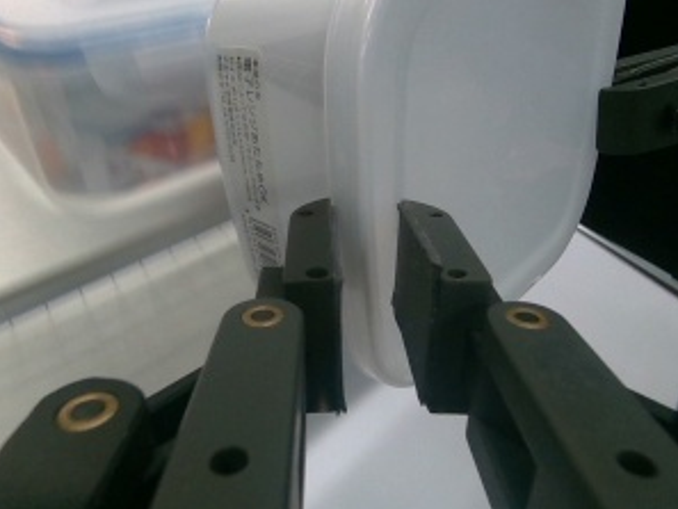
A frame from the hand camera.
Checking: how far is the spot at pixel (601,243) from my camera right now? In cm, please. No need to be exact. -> 54 centimeters
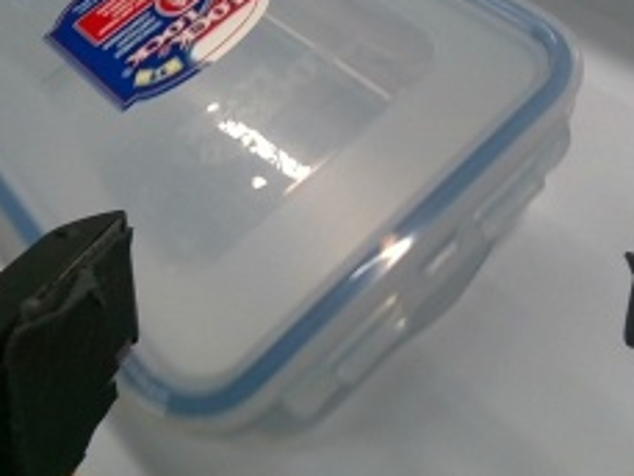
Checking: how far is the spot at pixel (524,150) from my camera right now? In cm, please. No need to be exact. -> 13 centimeters
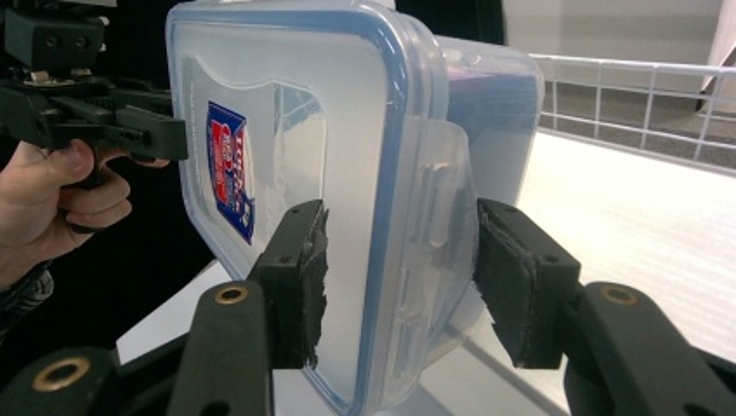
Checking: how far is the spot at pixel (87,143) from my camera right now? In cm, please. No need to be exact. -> 22 centimeters
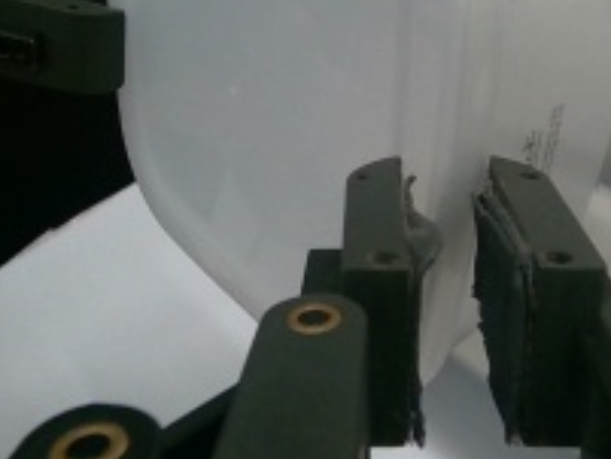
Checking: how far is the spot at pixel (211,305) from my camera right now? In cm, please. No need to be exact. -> 47 centimeters
